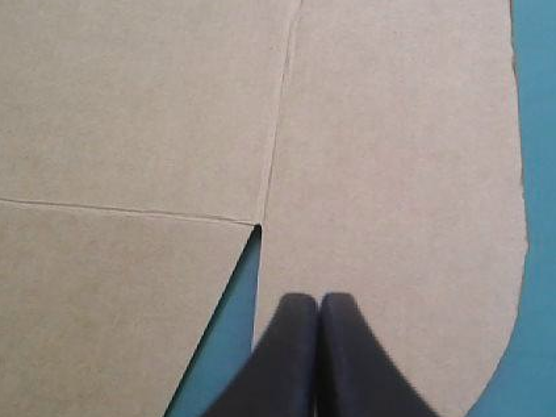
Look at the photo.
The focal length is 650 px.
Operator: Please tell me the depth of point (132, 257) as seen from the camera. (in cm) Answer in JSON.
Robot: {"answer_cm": 24.1}
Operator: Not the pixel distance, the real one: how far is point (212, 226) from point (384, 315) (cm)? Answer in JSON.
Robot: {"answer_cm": 7.1}
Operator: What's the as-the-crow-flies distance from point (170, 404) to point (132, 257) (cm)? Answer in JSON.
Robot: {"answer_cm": 5.4}
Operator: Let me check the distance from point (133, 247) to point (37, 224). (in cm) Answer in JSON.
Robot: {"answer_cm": 3.8}
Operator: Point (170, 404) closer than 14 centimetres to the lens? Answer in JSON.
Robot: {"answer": false}
